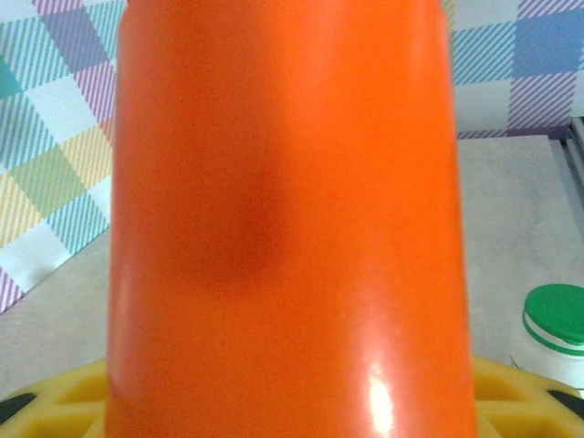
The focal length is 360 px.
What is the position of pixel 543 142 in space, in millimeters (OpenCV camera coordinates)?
(396, -120, 548)

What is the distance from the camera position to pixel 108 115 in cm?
66.6

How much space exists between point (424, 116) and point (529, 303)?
0.205 metres

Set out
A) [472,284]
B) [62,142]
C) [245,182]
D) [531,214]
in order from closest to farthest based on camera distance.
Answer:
[245,182] < [472,284] < [531,214] < [62,142]

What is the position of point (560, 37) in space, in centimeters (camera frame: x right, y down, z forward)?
(41.4, -27.6, 53.7)

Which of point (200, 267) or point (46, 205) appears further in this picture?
point (46, 205)

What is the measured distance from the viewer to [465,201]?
0.472 metres

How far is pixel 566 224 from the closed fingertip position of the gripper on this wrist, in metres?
0.435

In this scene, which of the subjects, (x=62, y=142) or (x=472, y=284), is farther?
(x=62, y=142)

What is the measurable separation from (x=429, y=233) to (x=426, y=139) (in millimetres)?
13

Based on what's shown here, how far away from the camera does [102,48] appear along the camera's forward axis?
0.654 meters

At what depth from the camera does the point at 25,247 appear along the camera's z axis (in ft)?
1.782

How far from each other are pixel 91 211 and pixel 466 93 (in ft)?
2.293

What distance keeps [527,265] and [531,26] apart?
1.336 ft

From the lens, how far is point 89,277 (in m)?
0.538

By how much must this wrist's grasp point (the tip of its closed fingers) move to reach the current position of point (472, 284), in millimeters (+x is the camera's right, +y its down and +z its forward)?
(186, 29, 266)

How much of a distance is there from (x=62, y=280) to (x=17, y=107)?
0.886 feet

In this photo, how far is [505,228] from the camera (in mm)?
413

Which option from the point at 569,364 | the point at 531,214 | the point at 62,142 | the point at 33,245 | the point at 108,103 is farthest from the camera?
the point at 108,103

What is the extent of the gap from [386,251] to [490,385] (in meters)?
0.041

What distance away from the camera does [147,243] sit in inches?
1.99

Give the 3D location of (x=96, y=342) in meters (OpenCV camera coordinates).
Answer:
(-0.225, 0.144, 0.419)

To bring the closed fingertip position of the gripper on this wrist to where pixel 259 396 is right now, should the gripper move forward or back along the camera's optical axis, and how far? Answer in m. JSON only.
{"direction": "back", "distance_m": 0.047}

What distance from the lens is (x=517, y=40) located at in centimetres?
55.8

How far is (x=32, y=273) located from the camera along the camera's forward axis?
1.813 ft

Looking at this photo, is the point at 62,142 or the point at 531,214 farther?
the point at 62,142

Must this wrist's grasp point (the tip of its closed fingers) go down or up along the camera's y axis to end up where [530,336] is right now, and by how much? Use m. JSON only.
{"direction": "down", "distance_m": 0.031}
